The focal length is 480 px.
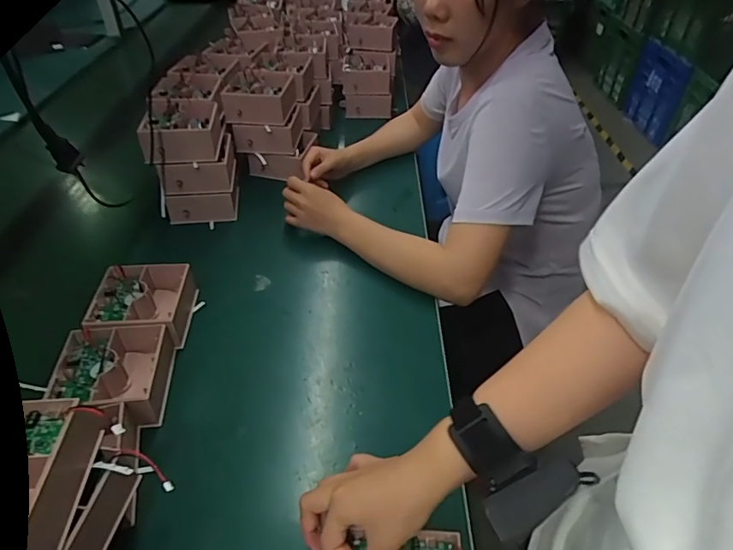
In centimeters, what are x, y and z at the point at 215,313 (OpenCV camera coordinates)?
(-19.3, 4.9, 61.4)

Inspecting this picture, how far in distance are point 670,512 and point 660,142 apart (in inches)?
97.09

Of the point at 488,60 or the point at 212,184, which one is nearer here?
the point at 488,60

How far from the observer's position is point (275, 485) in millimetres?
476

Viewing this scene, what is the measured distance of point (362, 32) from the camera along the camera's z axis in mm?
1042

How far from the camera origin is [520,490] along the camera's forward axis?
1.051ft

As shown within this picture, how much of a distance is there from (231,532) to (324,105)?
783mm

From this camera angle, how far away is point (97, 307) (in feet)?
1.86

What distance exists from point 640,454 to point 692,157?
0.16 meters

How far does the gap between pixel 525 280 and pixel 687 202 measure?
53.2 cm

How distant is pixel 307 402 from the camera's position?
1.737 ft

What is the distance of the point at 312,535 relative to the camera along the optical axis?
38.7 centimetres

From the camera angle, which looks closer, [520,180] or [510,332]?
[520,180]

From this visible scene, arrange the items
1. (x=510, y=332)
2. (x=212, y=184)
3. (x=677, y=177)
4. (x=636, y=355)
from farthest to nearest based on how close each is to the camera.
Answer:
(x=510, y=332), (x=212, y=184), (x=636, y=355), (x=677, y=177)

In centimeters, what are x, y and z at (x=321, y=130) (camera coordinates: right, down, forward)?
(-9.2, -29.7, 99.1)

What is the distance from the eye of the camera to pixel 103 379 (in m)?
0.49

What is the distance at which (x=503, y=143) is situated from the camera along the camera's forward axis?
588mm

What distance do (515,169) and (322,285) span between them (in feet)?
0.96

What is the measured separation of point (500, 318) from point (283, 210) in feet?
1.31

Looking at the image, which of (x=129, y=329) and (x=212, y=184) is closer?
(x=129, y=329)

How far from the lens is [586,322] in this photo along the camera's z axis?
0.33 m

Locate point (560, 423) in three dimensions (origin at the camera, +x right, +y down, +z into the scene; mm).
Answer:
(132, 101, 328)

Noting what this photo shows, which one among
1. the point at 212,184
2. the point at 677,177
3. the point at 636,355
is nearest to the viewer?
the point at 677,177
